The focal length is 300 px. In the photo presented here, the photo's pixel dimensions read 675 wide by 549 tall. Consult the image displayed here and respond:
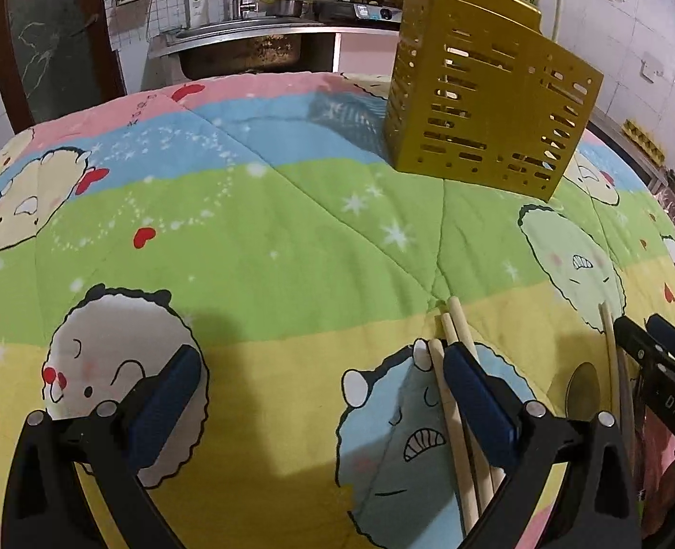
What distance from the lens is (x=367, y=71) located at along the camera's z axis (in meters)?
0.97

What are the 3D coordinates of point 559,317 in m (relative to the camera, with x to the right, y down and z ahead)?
(0.128, 0.025, 0.134)

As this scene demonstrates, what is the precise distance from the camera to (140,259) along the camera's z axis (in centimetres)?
13.0

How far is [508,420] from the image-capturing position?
0.07 m

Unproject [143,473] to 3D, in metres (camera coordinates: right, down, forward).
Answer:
(-0.071, 0.076, 0.074)

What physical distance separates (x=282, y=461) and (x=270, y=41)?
1063mm

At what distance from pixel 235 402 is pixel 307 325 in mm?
44

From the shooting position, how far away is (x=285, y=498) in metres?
0.08

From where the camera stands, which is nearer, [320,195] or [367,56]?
[320,195]

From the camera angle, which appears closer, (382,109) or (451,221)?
(451,221)

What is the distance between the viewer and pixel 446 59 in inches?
5.21

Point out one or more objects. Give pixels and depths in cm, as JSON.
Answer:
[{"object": "sink", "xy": [244, 51], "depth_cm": 71.7}]

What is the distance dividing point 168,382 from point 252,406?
33 millimetres

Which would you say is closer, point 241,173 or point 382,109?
point 241,173

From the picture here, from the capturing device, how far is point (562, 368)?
0.379 ft

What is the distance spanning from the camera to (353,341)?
0.12m

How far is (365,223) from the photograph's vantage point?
15.8 centimetres

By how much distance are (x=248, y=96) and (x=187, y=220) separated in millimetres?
172
